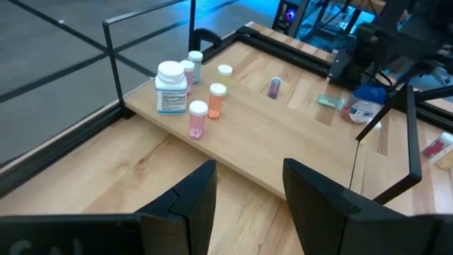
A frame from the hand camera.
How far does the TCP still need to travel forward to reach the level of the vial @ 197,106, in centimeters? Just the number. 22.5
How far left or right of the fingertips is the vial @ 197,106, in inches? left by 2.2
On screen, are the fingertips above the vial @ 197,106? no
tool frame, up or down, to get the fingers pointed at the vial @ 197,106 down
